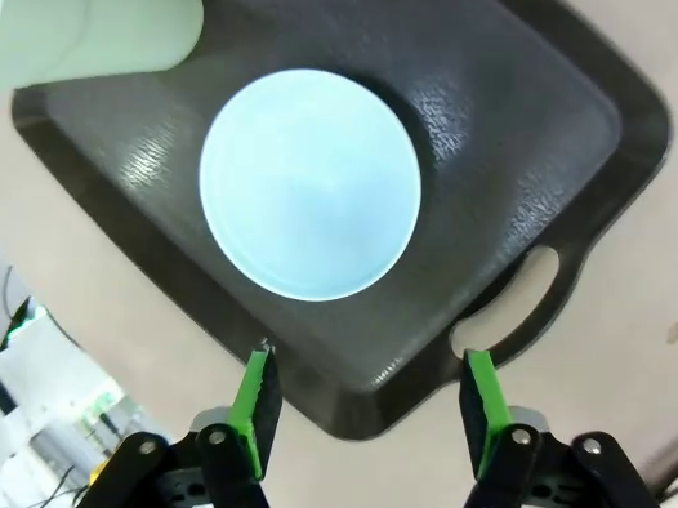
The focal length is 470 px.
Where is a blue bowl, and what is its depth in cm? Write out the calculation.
Location: (309, 183)
Edges: (309, 70), (309, 301)
Apparent span = 301 - 70 = 231 px
Physical span ~ 11.4 cm
Distance = focal length * physical span / apparent span = 470 * 11.4 / 231 = 23.2 cm
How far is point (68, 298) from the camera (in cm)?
37.3
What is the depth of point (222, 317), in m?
0.309
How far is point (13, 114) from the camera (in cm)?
30.0
